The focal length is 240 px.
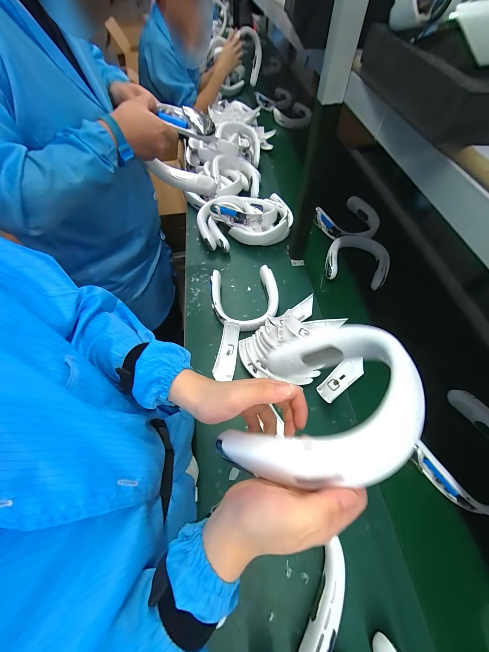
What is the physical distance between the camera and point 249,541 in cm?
17.5

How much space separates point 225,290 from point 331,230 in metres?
0.45

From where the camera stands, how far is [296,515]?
0.17 meters

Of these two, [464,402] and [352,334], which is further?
[464,402]

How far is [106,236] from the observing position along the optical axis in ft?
1.91

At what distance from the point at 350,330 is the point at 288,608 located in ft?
1.54

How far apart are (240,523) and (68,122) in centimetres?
65.1

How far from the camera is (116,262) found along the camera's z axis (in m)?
0.64

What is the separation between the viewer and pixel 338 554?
0.39 meters

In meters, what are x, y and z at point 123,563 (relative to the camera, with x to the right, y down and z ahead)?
(-0.101, 0.199, 0.199)

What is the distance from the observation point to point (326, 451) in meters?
0.19

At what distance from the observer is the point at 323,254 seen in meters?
0.79

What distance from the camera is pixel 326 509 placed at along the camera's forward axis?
173mm

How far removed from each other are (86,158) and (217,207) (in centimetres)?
45.7

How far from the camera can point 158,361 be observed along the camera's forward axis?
25.8 centimetres

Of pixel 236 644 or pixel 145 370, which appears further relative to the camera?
pixel 236 644

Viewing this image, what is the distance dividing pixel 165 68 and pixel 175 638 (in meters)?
1.77

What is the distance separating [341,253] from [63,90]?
31.27 inches

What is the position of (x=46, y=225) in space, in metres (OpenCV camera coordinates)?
(-0.343, -0.174, 0.410)

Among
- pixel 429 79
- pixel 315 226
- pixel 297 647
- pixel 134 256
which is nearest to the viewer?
pixel 429 79

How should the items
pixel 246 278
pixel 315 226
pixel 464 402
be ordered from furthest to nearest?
pixel 315 226
pixel 246 278
pixel 464 402

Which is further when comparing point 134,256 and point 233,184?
point 233,184

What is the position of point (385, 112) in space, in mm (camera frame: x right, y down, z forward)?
(208, -314, 349)
